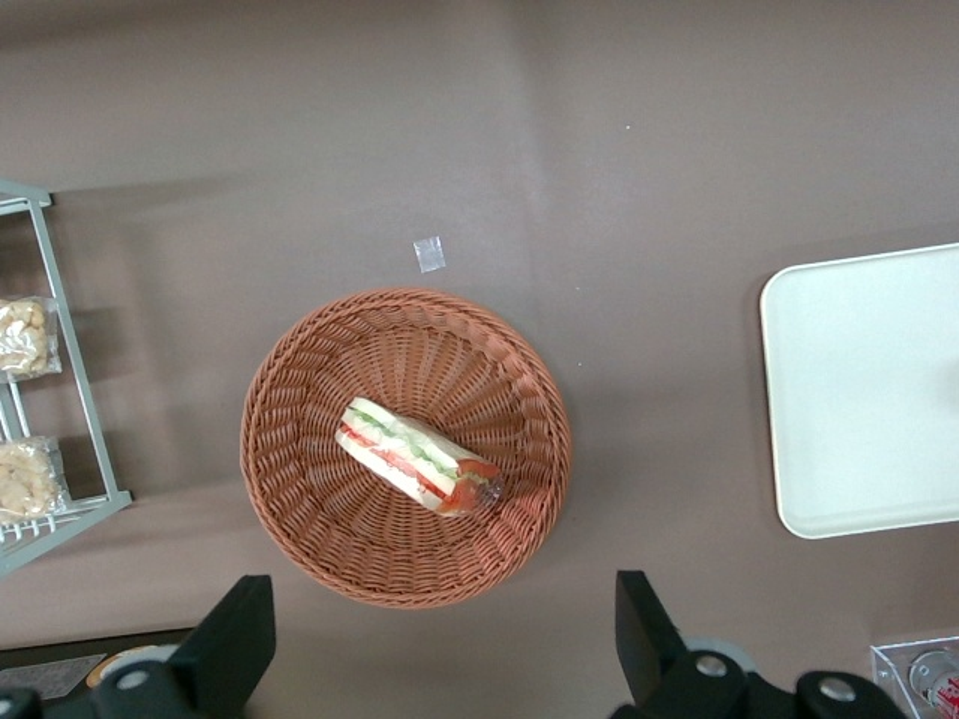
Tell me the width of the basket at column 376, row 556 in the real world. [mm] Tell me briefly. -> 293 mm wide.
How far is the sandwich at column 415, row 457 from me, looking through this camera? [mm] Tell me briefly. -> I'd say 479 mm.
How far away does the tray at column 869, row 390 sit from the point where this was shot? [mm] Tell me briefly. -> Looks like 547 mm.
